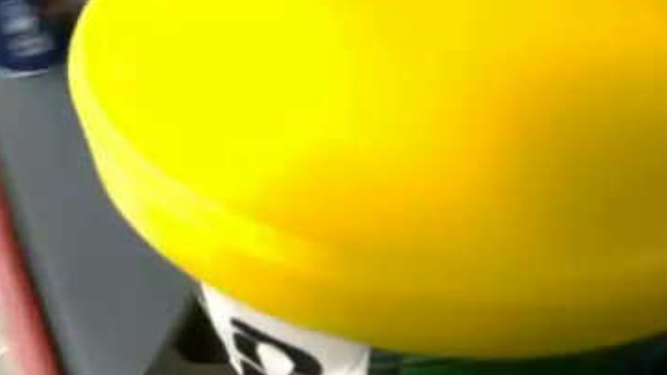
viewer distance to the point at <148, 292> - 27.7 centimetres.
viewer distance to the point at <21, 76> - 36.3 centimetres.
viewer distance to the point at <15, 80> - 36.1 centimetres.
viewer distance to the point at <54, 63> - 37.1 centimetres.
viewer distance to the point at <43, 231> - 29.3 centimetres.
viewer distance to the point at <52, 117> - 34.4 centimetres.
